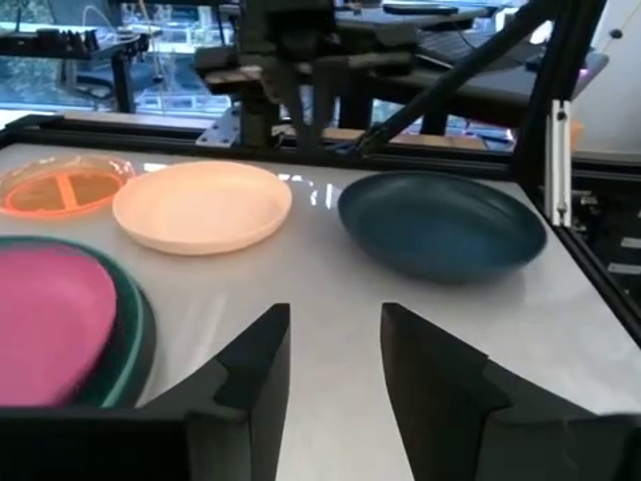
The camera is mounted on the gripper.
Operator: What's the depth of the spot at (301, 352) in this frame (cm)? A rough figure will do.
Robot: approximately 31 centimeters
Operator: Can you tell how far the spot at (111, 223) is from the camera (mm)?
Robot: approximately 434 millimeters
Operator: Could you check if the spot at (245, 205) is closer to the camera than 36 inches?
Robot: yes
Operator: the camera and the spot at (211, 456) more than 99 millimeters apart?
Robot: no
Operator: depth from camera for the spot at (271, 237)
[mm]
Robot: approximately 436 millimeters
